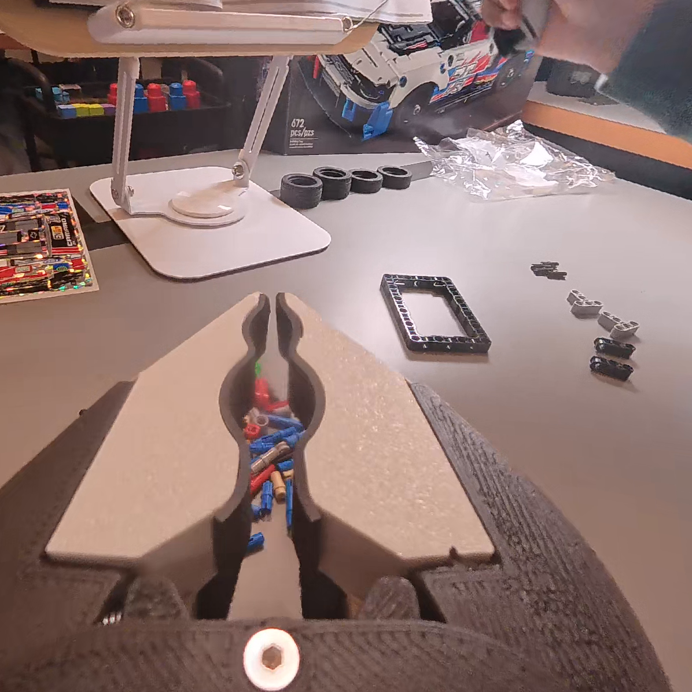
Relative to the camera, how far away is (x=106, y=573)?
0.058m

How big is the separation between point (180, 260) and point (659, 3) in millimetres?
365

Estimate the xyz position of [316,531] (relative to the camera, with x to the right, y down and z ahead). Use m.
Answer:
(-0.005, 0.028, 0.071)

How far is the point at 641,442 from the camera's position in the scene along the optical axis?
29.0cm

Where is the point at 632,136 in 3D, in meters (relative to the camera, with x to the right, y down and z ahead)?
(0.379, -0.288, 0.709)

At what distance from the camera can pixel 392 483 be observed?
3.03 inches

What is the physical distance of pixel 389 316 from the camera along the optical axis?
34.9cm

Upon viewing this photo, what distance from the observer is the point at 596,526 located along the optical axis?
0.238 meters

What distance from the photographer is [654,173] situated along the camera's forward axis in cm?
72.5

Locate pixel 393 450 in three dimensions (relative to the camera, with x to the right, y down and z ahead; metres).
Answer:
(0.007, 0.018, 0.083)

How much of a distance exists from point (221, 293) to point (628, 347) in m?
0.285

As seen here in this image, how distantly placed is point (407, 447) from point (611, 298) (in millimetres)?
403

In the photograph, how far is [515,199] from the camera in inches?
23.65

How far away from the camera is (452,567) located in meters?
0.067

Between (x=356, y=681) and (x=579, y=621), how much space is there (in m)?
0.030

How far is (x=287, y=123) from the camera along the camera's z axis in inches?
23.40
